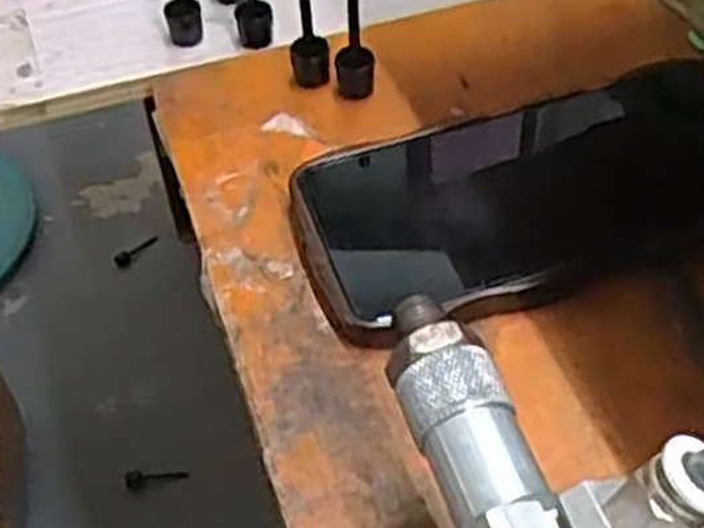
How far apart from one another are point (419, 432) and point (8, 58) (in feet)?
0.92

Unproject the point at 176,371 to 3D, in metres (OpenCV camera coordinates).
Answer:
(-0.200, 0.122, 1.183)

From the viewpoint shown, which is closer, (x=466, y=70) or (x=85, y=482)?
(x=466, y=70)

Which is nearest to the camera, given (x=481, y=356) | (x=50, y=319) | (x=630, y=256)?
(x=481, y=356)

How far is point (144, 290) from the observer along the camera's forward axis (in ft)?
4.14

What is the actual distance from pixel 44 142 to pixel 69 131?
0.115ft

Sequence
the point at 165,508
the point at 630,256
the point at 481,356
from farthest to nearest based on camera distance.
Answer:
1. the point at 165,508
2. the point at 630,256
3. the point at 481,356

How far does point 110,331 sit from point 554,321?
3.139 ft

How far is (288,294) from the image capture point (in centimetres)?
34.3

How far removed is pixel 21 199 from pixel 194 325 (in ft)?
0.89

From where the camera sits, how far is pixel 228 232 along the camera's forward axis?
0.36 meters

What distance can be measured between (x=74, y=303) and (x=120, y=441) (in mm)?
208

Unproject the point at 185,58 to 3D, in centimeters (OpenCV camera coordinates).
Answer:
(-6.8, -8.4, 42.5)

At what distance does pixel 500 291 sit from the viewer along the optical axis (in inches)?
12.86

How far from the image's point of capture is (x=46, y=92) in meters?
0.41

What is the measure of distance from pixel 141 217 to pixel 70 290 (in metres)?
0.14

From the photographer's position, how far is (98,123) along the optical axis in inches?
52.29

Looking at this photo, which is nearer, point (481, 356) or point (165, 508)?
point (481, 356)

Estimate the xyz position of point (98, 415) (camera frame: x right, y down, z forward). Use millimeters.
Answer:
(-281, 168, 1155)

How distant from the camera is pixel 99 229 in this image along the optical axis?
1.34m

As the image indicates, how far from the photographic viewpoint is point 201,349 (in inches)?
47.15

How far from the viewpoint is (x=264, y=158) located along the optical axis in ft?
1.26
